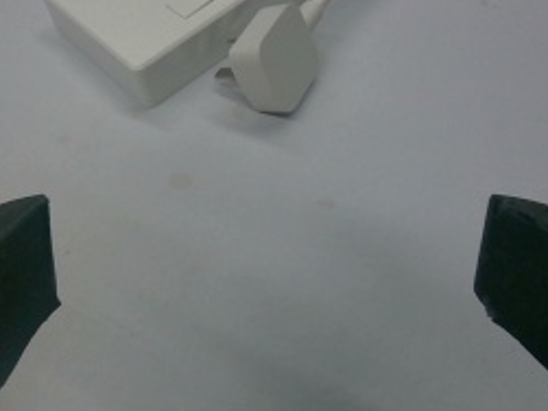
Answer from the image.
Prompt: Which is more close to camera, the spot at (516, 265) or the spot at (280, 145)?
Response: The spot at (516, 265) is closer to the camera.

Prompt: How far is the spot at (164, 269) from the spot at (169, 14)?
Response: About 4.5 in, straight-line.

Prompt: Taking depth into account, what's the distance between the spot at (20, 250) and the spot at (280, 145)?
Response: Around 5.3 in, point to point.

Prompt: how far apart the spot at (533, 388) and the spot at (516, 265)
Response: About 3.3 in apart.

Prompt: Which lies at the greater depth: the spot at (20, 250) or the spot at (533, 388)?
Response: I think the spot at (533, 388).

